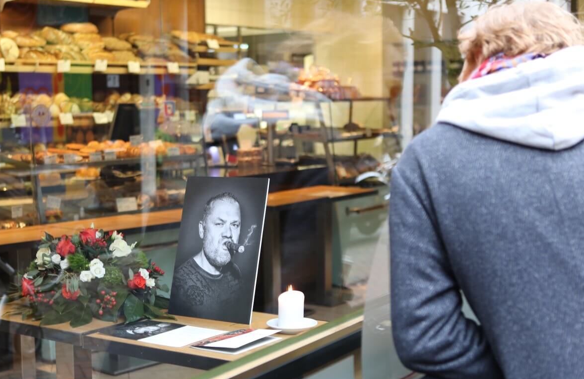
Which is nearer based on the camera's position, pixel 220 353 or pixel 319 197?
pixel 220 353

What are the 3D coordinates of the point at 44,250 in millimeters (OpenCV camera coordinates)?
(-677, 168, 1912)

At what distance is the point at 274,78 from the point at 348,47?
3.16 feet

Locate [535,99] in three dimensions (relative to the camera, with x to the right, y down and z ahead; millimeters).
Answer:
(361, -133, 1037)

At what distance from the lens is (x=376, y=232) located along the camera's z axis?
16.3 ft

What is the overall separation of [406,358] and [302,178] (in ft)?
12.5

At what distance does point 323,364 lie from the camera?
67.2 inches

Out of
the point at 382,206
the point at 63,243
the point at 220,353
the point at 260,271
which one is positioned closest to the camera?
the point at 220,353

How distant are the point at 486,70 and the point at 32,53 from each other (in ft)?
12.9

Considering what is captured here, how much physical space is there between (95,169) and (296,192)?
1.32m

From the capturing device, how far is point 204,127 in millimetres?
5225

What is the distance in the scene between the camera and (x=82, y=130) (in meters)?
4.60

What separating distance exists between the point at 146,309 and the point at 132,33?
3.72 m

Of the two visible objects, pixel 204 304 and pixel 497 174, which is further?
pixel 204 304

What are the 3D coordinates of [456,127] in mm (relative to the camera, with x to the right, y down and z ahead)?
(249, -94, 1060)

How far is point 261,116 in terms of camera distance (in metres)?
5.47

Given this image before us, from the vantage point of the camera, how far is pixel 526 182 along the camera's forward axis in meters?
1.02

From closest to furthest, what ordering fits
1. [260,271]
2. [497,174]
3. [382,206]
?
[497,174]
[260,271]
[382,206]

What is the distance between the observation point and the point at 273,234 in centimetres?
419

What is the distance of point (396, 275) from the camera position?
41.8 inches

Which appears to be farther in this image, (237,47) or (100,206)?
(237,47)

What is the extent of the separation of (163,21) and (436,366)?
4911mm

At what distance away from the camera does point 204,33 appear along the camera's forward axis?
576cm
